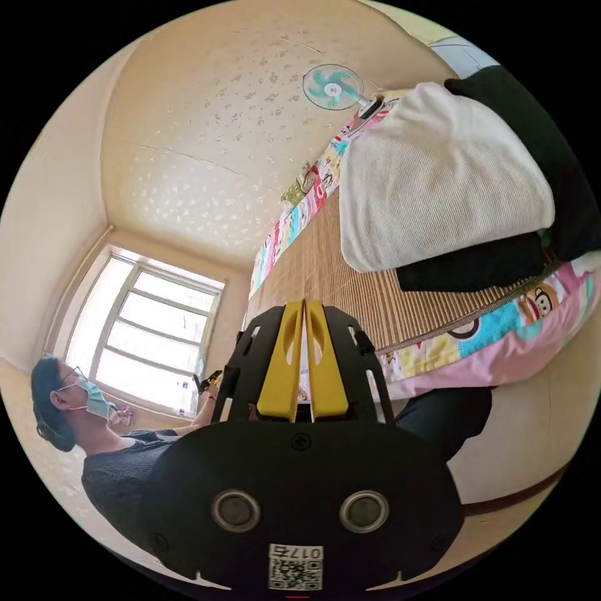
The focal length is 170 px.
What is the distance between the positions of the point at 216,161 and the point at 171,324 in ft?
6.268

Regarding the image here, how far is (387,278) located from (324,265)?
0.322 meters

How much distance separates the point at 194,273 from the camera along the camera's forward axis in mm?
2086

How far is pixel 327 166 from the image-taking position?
0.994 meters

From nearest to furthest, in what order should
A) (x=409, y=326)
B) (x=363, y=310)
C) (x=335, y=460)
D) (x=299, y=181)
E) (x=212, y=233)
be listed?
(x=335, y=460), (x=409, y=326), (x=363, y=310), (x=299, y=181), (x=212, y=233)

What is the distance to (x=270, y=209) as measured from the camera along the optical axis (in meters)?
1.633

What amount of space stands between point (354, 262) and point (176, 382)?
7.462 ft

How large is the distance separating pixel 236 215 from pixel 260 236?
14.96 inches

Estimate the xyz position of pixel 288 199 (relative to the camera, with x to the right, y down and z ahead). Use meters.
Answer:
(-0.105, -0.946, 1.362)

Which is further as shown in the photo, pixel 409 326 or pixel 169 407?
pixel 169 407

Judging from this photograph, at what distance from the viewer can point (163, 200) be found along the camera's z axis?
55.23 inches

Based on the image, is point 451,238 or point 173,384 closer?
point 451,238

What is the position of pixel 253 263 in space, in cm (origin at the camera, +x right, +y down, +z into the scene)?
(-65.5, -62.2, 234.1)

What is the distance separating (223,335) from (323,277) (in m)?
1.764

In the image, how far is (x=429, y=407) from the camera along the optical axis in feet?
0.815

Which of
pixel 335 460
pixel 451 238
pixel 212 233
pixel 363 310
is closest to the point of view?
pixel 335 460

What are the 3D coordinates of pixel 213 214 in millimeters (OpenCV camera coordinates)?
(-981, -1043, 1658)

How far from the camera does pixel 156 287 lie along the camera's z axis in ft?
6.261

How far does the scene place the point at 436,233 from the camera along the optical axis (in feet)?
0.486

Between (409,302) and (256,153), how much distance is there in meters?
1.658

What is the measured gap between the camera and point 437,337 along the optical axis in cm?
26.0

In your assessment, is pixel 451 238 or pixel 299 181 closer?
pixel 451 238

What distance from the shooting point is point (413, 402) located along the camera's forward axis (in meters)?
0.298
